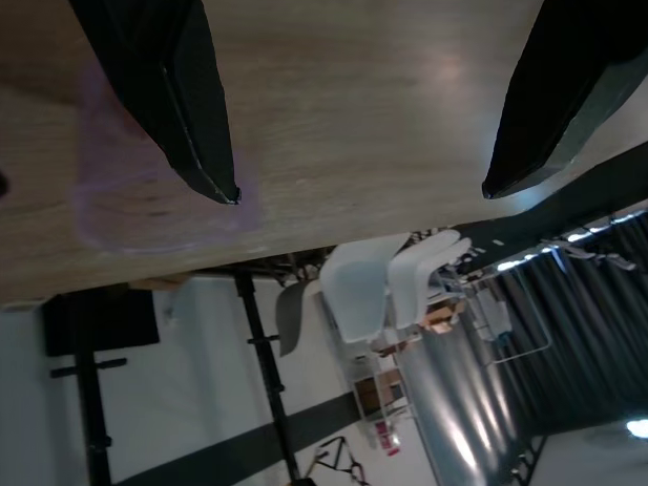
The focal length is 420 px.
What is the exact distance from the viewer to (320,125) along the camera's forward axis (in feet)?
1.280

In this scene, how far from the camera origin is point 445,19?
31.4cm

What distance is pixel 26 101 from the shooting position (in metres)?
0.265

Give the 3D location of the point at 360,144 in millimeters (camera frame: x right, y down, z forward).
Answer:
(39, -103, 442)

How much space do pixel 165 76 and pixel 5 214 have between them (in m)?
0.391

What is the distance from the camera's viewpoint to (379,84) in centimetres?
36.0

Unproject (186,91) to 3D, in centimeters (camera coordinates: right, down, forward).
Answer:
(-2.3, -2.6, 7.2)

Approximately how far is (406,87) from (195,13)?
0.333 meters

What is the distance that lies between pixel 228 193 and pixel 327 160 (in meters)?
0.356

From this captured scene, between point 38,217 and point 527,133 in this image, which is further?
point 38,217

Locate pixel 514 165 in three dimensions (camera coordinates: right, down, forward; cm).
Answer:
(4.3, -1.8, 9.6)

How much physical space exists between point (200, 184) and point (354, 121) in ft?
1.065

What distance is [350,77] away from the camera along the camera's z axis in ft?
1.117

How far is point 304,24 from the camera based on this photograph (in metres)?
0.279

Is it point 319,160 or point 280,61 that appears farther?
point 319,160

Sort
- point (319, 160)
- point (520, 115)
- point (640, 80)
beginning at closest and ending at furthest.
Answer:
point (640, 80)
point (520, 115)
point (319, 160)

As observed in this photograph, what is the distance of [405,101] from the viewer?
39.5 centimetres

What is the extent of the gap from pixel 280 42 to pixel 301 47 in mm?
17

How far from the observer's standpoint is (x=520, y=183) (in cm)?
9.8

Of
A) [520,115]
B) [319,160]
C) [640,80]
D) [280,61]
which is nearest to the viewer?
[640,80]

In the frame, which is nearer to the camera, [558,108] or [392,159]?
[558,108]

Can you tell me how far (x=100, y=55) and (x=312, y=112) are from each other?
0.315 meters

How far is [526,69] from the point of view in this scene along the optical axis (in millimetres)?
89
